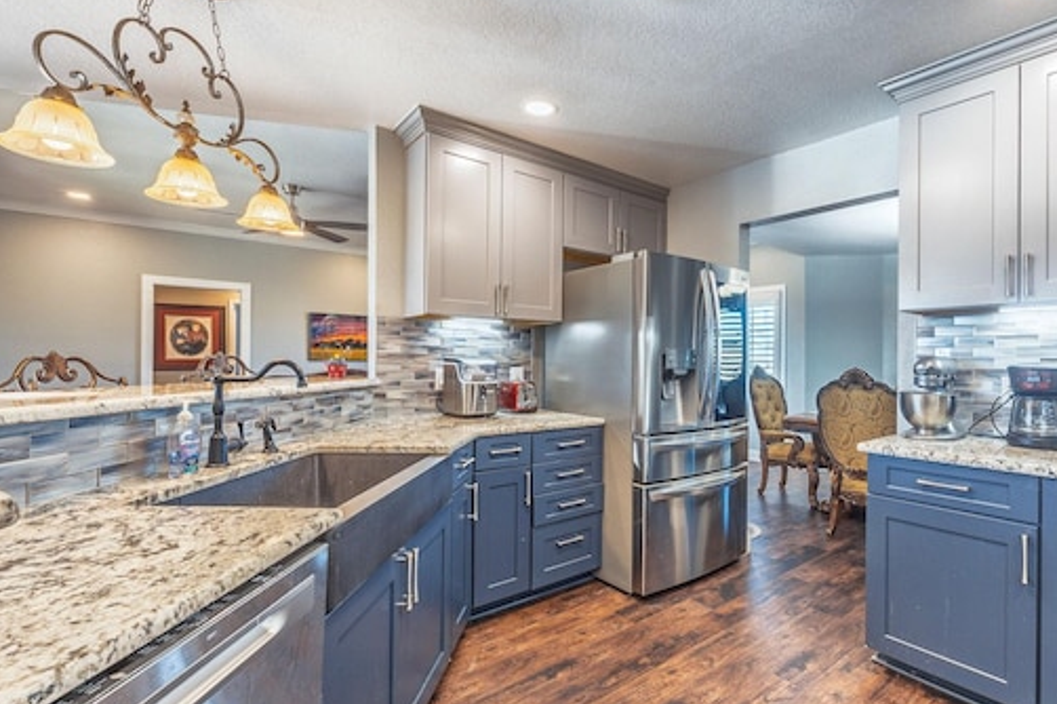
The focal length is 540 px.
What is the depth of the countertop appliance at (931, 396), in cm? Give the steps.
Edges: (928, 356), (928, 438)
Actual span: about 33.7 cm
Apparent span = 438 - 356 = 82 px
Depth = focal length * actual span / apparent span = 540 * 33.7 / 82 = 221.9 cm
